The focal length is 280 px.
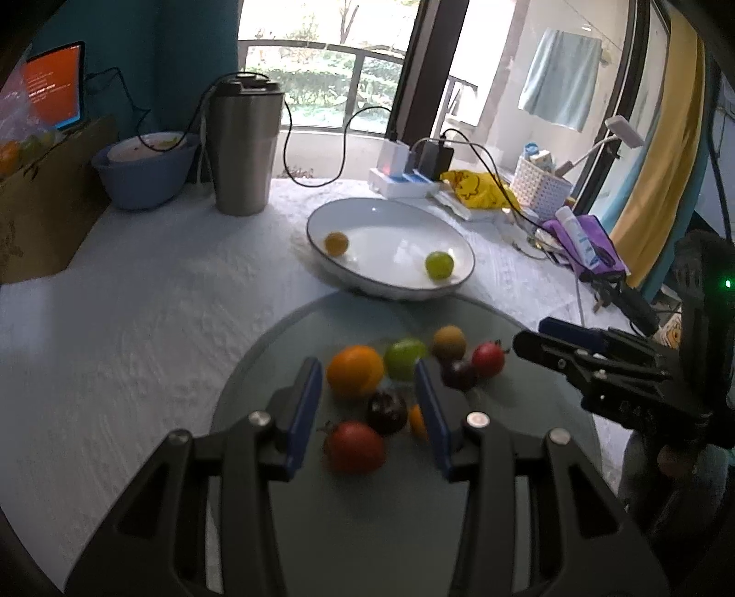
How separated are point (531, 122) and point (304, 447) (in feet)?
7.014

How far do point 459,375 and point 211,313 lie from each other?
0.637 feet

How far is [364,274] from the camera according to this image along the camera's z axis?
0.268 meters

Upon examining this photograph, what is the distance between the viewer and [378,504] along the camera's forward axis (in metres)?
0.129

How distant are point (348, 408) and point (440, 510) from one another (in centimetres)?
9.1

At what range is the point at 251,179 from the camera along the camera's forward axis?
0.938ft

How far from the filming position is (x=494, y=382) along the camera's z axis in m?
0.207

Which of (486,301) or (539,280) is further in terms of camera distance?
(539,280)

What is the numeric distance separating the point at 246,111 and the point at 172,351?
238mm

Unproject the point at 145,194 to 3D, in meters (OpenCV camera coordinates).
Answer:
(-0.274, -0.127, 0.254)

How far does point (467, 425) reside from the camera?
2.90 inches

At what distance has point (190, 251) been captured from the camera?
247 millimetres

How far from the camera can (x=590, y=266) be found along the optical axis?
14.75 inches

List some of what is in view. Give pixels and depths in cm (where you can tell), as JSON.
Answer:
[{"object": "steel tumbler", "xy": [244, 147], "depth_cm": 25.4}, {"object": "small orange fruit", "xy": [336, 244], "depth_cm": 26.2}, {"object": "white bowl", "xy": [400, 221], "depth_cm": 34.6}, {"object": "round glass board", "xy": [528, 413]}, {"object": "green fruit", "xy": [439, 265], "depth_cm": 26.5}]

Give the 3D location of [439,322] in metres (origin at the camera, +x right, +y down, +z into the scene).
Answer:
(0.067, 0.023, 0.245)

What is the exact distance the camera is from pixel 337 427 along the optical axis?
0.460 feet

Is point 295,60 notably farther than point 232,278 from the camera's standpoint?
Yes

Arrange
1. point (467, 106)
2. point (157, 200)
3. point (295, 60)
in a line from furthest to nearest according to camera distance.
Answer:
1. point (467, 106)
2. point (295, 60)
3. point (157, 200)
